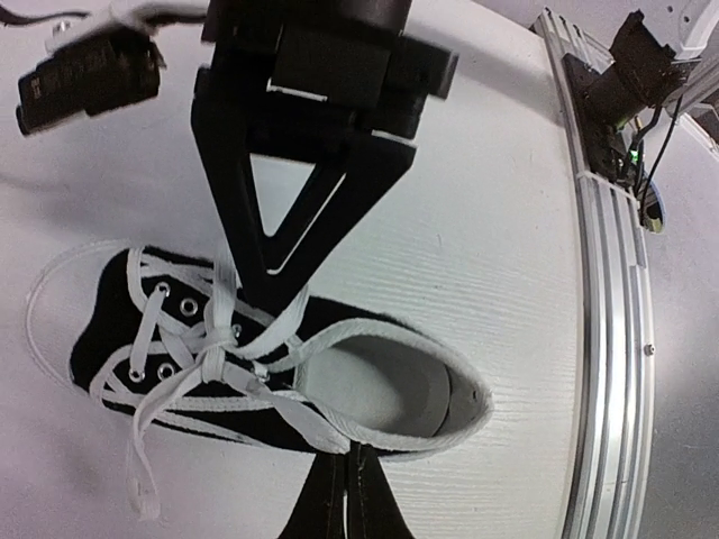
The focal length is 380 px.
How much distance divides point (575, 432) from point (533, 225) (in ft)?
0.581

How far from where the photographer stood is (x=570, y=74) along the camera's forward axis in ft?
1.282

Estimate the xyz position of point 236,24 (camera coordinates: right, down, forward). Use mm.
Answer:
(-26, -55, 73)

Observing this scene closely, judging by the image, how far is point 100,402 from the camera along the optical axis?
0.147 metres

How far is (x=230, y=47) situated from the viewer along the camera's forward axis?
0.076 m

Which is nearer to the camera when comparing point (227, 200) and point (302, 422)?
point (227, 200)

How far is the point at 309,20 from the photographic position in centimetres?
7.6

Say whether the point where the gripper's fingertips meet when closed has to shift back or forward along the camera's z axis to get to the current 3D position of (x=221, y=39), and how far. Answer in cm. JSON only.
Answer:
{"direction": "back", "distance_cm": 1.9}

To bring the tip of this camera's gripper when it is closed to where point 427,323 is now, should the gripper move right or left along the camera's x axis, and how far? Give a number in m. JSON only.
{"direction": "right", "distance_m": 0.050}

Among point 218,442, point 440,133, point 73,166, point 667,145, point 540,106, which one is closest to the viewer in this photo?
point 218,442

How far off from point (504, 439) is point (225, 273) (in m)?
0.213

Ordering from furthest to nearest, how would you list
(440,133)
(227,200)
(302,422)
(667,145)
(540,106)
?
(667,145) → (540,106) → (440,133) → (302,422) → (227,200)

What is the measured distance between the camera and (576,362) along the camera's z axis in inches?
10.56

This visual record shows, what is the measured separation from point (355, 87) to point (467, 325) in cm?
20.3

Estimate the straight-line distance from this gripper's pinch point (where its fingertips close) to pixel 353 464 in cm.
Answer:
1.4

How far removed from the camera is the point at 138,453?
0.567 feet

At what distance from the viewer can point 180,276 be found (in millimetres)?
171

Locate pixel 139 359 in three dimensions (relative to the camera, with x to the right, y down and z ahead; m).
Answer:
(-0.093, 0.043, 0.148)

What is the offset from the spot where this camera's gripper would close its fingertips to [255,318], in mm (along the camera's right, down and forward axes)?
(-40, -29, 61)

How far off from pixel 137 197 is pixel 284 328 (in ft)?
0.491

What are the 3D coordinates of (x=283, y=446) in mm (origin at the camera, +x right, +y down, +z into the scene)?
(-28, 76, 145)

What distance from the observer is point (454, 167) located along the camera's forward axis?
296mm

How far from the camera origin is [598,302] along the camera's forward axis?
28.2 centimetres

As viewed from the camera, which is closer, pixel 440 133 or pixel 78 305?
pixel 78 305

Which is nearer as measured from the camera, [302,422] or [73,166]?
[302,422]

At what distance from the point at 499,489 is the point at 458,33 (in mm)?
446

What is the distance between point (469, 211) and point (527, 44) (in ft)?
1.028
